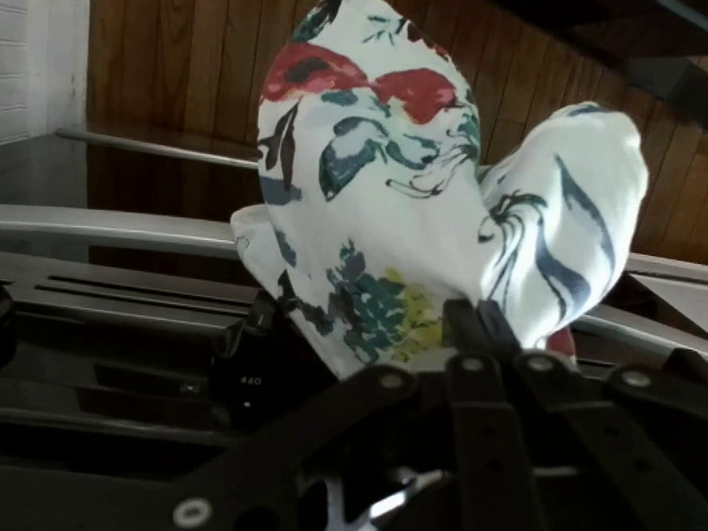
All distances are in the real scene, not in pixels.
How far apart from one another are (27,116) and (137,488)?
853 mm

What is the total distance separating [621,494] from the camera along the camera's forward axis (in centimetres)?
8.1

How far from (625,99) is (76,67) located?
976 millimetres

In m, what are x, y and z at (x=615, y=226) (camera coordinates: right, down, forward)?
(0.075, -0.011, 0.165)

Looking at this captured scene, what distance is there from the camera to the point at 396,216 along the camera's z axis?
0.17 metres

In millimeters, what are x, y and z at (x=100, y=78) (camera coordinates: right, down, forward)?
(-449, -331, 1049)

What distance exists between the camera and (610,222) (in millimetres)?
165

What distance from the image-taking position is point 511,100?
1066 millimetres

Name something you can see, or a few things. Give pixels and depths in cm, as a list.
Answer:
- silver oven handle (45, 220): 36.6 cm
- towel (371, 195): 17.0 cm

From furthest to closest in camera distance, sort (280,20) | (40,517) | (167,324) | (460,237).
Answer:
(280,20) > (167,324) > (40,517) > (460,237)

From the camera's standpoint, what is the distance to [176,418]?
265 millimetres

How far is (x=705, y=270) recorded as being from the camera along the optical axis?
1.09 metres

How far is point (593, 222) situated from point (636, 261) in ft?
3.39

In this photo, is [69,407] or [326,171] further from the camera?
[69,407]

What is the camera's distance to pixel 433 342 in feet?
0.56

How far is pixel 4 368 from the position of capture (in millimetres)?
304

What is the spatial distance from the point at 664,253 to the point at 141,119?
104.2 centimetres

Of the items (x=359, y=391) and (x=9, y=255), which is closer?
(x=359, y=391)
